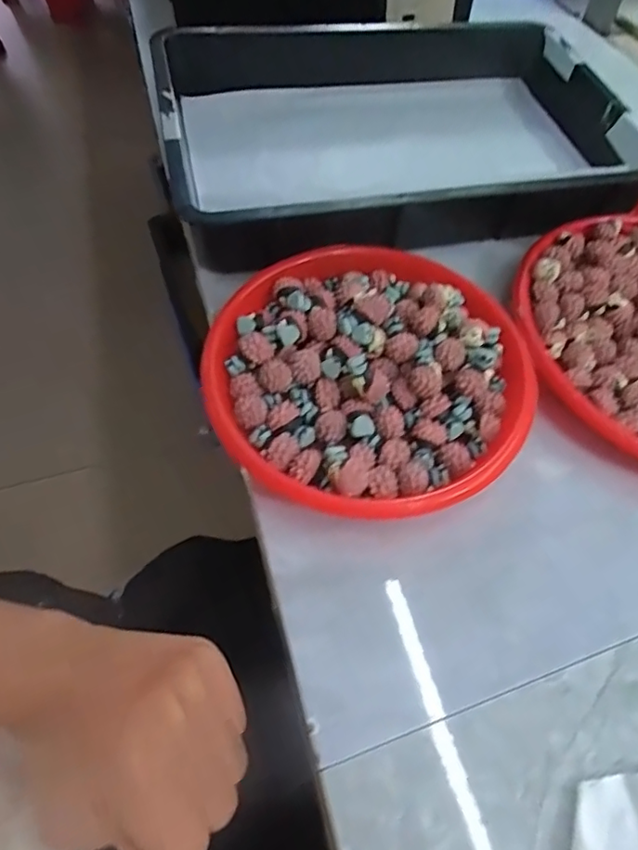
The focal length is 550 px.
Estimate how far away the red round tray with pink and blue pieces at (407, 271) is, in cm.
34.5
